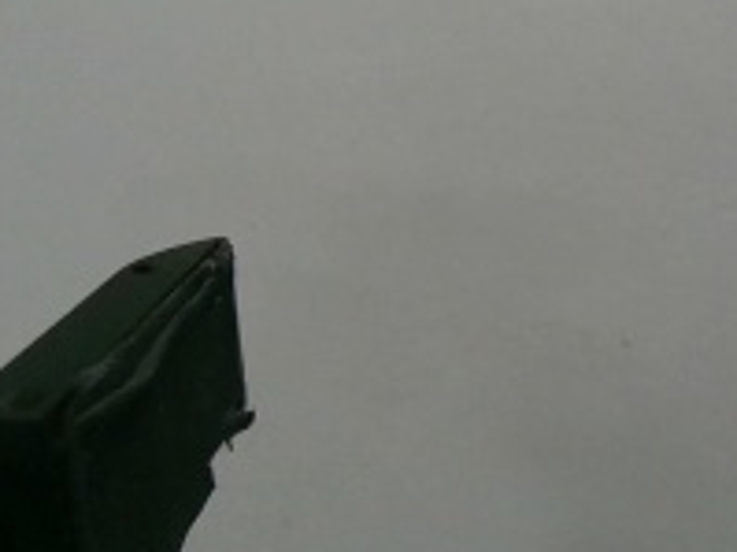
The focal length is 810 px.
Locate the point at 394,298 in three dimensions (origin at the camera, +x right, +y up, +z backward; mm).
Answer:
(6, -5, -178)

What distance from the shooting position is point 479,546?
0.474 ft

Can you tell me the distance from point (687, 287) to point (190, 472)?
0.386 ft

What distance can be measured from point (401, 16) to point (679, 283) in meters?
0.118

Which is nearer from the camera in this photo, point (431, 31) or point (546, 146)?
point (546, 146)

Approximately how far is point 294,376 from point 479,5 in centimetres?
12.5

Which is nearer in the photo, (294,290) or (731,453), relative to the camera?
(731,453)

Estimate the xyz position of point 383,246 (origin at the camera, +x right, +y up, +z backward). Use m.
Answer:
(0.004, 0.007, -0.186)

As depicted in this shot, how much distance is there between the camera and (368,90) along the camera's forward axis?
0.217 m

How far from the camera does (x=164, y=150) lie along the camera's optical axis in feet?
0.713

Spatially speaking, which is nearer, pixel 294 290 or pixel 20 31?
pixel 294 290

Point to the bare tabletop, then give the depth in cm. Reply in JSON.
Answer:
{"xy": [553, 31], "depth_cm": 21.9}

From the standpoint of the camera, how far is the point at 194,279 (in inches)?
3.43

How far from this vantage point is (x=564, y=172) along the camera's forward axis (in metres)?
0.189

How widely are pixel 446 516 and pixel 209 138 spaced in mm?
118

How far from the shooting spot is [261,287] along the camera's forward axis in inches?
7.33

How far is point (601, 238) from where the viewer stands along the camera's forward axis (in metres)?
0.175

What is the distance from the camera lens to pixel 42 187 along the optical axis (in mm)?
217
